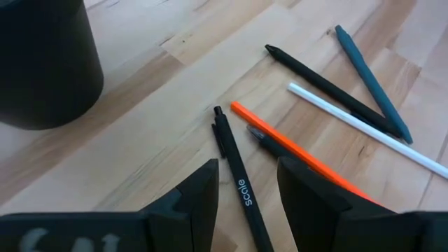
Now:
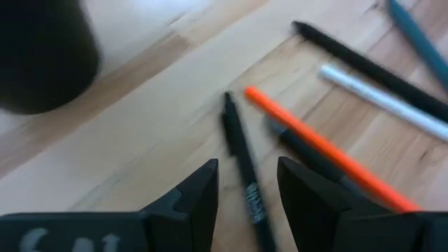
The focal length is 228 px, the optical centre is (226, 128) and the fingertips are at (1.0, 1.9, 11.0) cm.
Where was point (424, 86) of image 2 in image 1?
[361, 98]
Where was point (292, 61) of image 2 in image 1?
[265, 79]
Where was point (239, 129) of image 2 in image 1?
[230, 135]
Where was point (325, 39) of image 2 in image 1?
[290, 60]
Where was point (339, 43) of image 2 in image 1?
[300, 64]
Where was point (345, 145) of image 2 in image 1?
[307, 145]
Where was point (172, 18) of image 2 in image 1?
[163, 39]
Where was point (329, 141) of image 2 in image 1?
[296, 143]
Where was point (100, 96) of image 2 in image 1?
[105, 112]
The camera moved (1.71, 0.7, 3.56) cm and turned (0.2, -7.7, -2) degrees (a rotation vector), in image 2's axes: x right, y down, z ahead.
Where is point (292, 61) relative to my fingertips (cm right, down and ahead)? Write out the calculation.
In image 1: (265, 79)
Lens distortion: small
Corrected for the turn = (265, 79) rotated by (-0.2, 7.7, 2) degrees = (299, 80)
Disparity in y = 80 - 61 = 19 px
Pixels from centre = 80 - 128 = -48 px
Depth = (focal length * move down - pixels from centre * move ahead) / disparity = (228 * 0.7 - (-48) * 3.56) / 19 = (159.6 - (-170.88)) / 19 = 330.48 / 19 = 17.4 cm
Right of the camera = (x - centre x) * depth / focal length = (292 - 226) * 17.4 / 228 = 5.0 cm
Down from the camera = (y - centre y) * depth / focal length = (61 - 128) * 17.4 / 228 = -5.1 cm
From the fingertips = (right, down, depth) - fingertips = (5.0, -5.1, 17.4) - (1.0, 1.9, 11.0) = (4.0, -7.0, 6.4) cm
If I closed now, would that point be between the fingertips? no
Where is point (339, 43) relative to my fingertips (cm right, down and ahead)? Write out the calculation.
In image 1: (300, 64)
Lens distortion: small
Corrected for the turn = (300, 64) rotated by (-0.2, 7.7, 2) degrees = (338, 65)
Disparity in y = 65 - 43 = 22 px
Pixels from centre = 65 - 128 = -63 px
Depth = (focal length * move down - pixels from centre * move ahead) / disparity = (228 * 0.7 - (-63) * 3.56) / 22 = (159.6 - (-224.28)) / 22 = 383.88 / 22 = 17.4 cm
Right of the camera = (x - centre x) * depth / focal length = (339 - 226) * 17.4 / 228 = 8.6 cm
Down from the camera = (y - centre y) * depth / focal length = (43 - 128) * 17.4 / 228 = -6.5 cm
From the fingertips = (right, down, depth) - fingertips = (8.6, -6.5, 17.4) - (1.0, 1.9, 11.0) = (7.6, -8.4, 6.4) cm
If I closed now, would that point be between the fingertips? no
